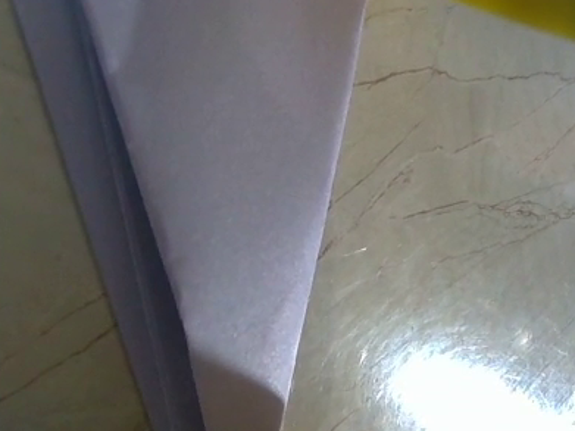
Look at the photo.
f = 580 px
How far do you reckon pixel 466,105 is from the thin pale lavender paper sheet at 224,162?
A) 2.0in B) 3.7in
A)
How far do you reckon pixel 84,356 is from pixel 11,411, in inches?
0.3in
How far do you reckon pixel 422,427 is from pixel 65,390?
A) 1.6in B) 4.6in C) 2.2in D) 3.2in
D)
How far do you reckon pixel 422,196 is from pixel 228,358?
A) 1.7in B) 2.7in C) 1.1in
A)
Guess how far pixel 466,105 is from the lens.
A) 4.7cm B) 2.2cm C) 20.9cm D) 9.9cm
D)
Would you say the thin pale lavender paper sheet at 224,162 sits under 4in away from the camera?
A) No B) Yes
B)
